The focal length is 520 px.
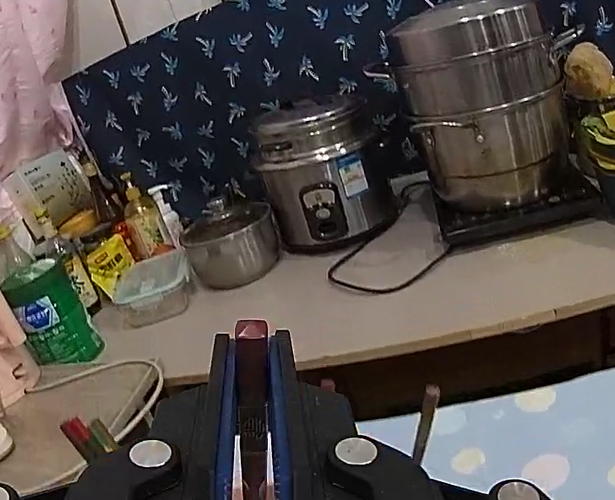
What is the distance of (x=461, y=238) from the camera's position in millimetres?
825

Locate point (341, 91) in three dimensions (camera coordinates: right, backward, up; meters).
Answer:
(0.079, -1.117, 0.347)

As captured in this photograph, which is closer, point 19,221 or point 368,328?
point 368,328

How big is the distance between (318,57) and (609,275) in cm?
75.4

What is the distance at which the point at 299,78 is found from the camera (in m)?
1.117

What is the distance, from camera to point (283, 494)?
7.6 centimetres

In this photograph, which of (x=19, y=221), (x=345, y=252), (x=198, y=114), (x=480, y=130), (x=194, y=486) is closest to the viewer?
(x=194, y=486)

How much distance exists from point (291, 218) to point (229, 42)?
17.65 inches

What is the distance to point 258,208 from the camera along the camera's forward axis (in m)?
0.992

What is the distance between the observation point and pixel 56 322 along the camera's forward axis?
2.636 feet

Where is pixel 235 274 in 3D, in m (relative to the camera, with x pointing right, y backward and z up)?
(-0.134, -0.969, -0.047)

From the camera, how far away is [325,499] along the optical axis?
0.245 feet

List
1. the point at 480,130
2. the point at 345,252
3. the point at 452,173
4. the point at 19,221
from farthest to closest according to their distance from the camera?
1. the point at 19,221
2. the point at 345,252
3. the point at 452,173
4. the point at 480,130

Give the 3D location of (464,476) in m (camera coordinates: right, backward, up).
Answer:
(0.158, -0.468, -0.224)

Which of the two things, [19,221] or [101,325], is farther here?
[19,221]

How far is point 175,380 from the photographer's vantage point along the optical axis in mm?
745

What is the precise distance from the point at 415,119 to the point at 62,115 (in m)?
0.903

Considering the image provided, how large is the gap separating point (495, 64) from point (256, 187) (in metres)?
0.720

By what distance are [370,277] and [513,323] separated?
10.98 inches

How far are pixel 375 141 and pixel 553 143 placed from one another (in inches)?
13.23

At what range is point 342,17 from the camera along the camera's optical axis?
1.041 m

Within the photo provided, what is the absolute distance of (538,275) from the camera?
69.6cm
